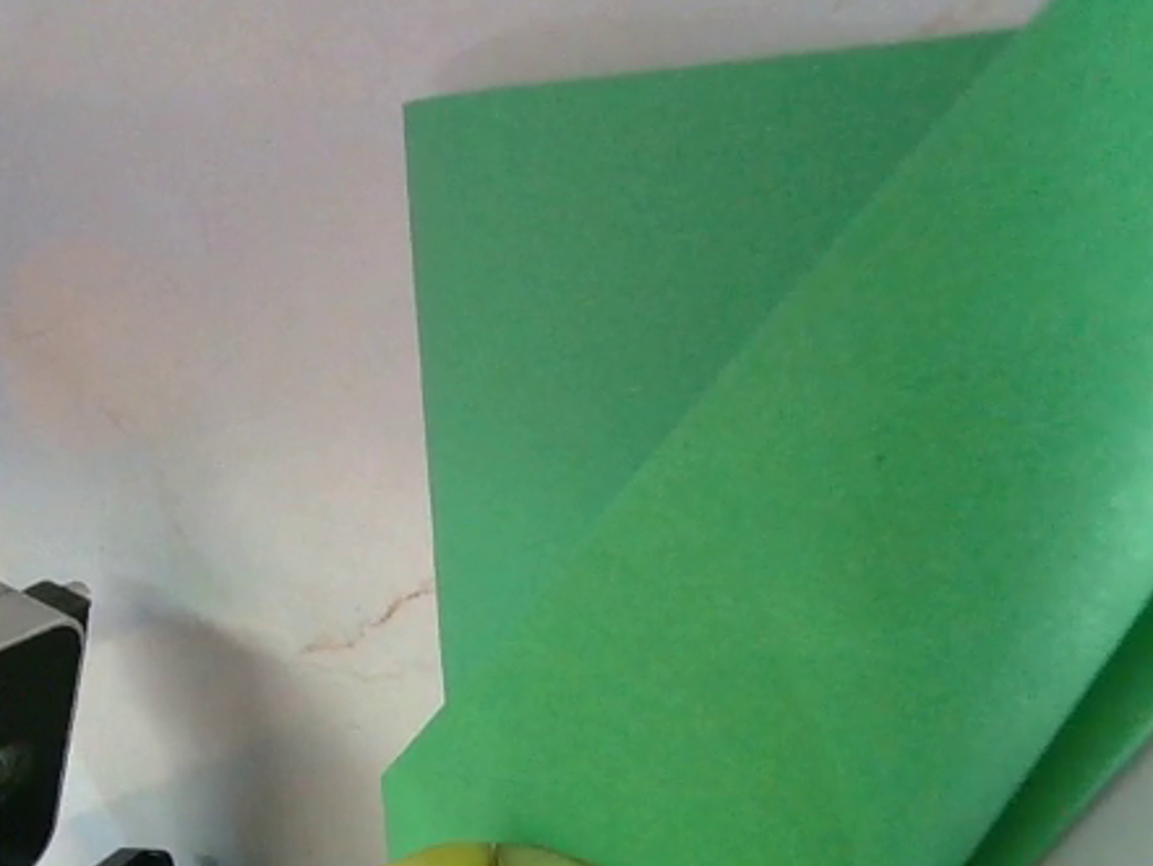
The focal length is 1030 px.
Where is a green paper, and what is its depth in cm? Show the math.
Location: (807, 656)
Opposite edges: (736, 293), (1152, 594)
Size in pixels = sqrt((1152 - 736)**2 + (594 - 293)**2) = 513 px
Actual size ~ 3.3 cm
Depth = focal length * actual size / size in pixels = 1030 * 3.3 / 513 = 6.6 cm
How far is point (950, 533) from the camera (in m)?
0.062
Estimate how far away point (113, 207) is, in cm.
15.6
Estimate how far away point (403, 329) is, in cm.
10.9
